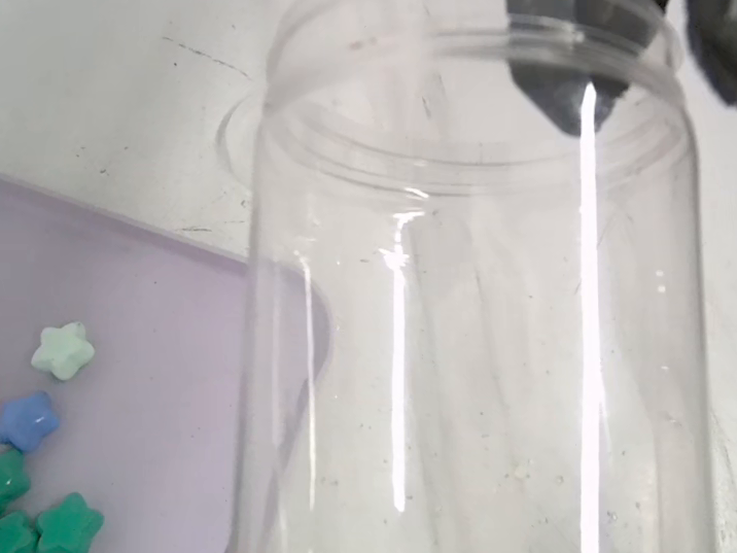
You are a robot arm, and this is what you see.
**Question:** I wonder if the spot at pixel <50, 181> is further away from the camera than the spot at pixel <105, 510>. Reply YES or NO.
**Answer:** YES

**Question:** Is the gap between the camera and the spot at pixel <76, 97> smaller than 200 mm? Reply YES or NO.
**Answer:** NO

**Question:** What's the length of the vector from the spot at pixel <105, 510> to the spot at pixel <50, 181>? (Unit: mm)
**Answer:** 158 mm

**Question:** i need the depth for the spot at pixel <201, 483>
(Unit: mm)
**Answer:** 308 mm

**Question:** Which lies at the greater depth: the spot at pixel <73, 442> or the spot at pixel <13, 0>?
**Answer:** the spot at pixel <13, 0>

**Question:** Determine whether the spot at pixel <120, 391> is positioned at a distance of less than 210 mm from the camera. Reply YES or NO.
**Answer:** NO

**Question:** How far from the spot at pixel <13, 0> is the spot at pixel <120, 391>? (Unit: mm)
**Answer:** 240 mm

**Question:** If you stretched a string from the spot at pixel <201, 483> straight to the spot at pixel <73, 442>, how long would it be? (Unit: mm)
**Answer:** 55 mm

